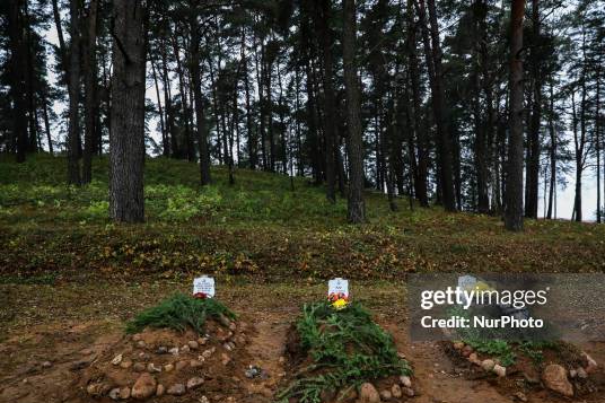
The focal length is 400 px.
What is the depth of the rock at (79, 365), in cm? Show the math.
Edges: (70, 365), (92, 362)
Real span across the view ≈ 22.8 cm
Span in pixels = √((92 - 70)² + (365 - 362)²) = 22 px
Distance = focal length · real span / span in pixels = 400 · 22.8 / 22 = 414.5 cm
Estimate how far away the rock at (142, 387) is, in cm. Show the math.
Edges: (143, 372), (143, 398)
Real span across the view ≈ 22.8 cm
Span in pixels = 398 - 372 = 26 px
Distance = focal length · real span / span in pixels = 400 · 22.8 / 26 = 350.8 cm
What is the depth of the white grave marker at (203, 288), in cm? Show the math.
Edges: (192, 286), (215, 286)
Real span across the view ≈ 28.4 cm
Span in pixels = 215 - 192 = 23 px
Distance = focal length · real span / span in pixels = 400 · 28.4 / 23 = 493.9 cm
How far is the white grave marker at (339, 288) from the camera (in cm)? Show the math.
Edges: (327, 287), (349, 287)
Real span across the view ≈ 26.0 cm
Span in pixels = 349 - 327 = 22 px
Distance = focal length · real span / span in pixels = 400 · 26.0 / 22 = 472.7 cm
